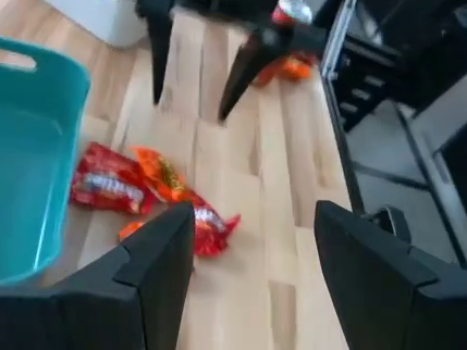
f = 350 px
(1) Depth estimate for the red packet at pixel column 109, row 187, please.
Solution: about 330 mm
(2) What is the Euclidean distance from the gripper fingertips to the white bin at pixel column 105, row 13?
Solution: about 395 mm
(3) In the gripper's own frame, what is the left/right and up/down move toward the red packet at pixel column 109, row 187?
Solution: 121 mm left / 84 mm down
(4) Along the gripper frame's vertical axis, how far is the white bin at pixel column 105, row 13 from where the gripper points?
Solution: 74 mm up
